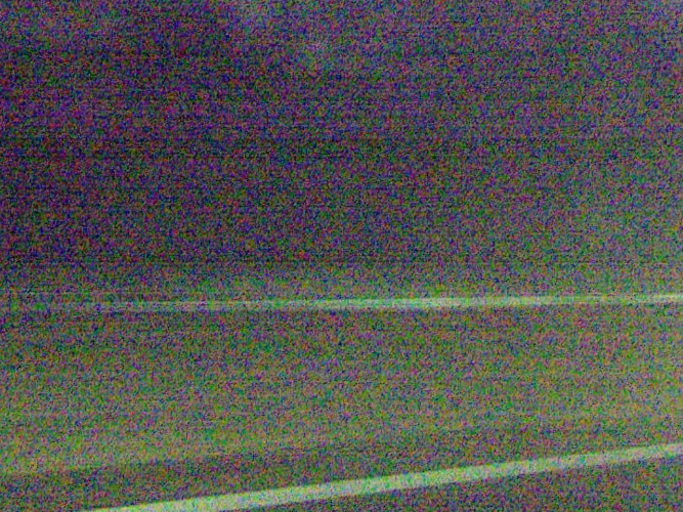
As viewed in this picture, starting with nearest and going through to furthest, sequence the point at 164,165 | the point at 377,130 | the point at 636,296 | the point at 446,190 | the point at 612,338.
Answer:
the point at 612,338, the point at 636,296, the point at 164,165, the point at 446,190, the point at 377,130

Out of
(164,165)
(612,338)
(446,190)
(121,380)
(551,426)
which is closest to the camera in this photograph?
(121,380)

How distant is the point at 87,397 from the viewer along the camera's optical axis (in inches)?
258

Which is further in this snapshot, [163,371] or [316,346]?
[316,346]

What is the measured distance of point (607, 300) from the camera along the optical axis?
9142mm

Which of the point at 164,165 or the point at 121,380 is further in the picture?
the point at 164,165

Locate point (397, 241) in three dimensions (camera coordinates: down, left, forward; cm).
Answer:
(-57, -217, 3903)

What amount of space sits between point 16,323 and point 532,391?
4229 millimetres

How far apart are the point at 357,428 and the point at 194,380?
128cm

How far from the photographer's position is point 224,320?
23.6ft

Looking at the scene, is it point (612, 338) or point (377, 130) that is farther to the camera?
point (377, 130)

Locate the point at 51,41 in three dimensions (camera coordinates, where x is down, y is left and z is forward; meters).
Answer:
(-8.84, 12.44, 42.73)

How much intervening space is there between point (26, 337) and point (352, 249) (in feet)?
103

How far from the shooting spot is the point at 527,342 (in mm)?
8533

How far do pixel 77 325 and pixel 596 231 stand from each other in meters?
40.2

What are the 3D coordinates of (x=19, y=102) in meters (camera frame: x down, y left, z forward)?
(-5.69, 12.42, 38.47)

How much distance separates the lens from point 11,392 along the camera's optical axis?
633cm

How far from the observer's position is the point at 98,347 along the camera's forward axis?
6660 mm

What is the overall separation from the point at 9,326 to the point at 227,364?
1.52 metres

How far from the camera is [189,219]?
3531 cm

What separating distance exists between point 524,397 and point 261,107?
40.9 m

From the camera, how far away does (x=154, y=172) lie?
3557cm

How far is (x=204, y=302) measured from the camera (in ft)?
24.9
